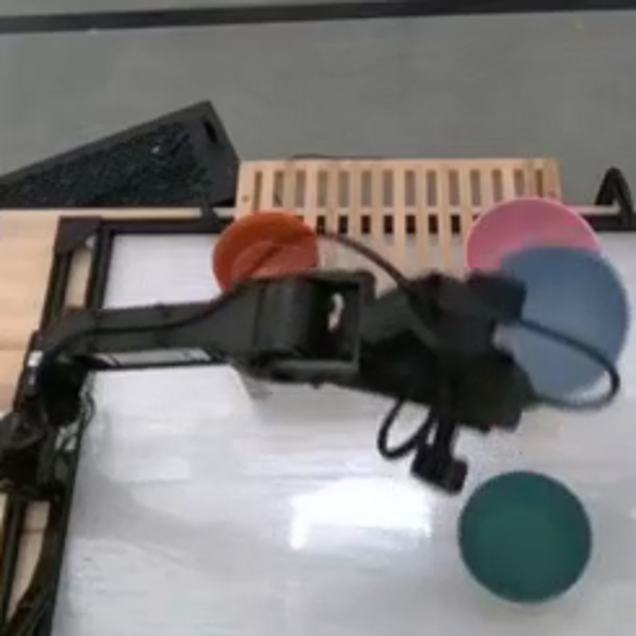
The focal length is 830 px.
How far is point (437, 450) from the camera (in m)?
0.676
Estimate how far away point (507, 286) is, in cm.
66.2
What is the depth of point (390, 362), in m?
0.584
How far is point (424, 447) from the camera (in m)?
0.691
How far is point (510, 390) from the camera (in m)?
0.610
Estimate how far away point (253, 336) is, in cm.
57.8
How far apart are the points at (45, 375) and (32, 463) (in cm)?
28.4
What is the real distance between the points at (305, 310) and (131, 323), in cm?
14.3
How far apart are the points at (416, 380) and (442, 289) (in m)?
0.094
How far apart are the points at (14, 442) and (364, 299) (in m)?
0.460
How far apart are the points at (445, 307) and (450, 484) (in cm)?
17.6
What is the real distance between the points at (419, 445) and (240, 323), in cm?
19.8
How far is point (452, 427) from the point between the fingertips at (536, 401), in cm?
9.3
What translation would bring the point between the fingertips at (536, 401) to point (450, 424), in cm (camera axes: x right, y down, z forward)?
-8.0, 1.6, -5.1
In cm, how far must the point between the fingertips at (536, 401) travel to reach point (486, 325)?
9.8
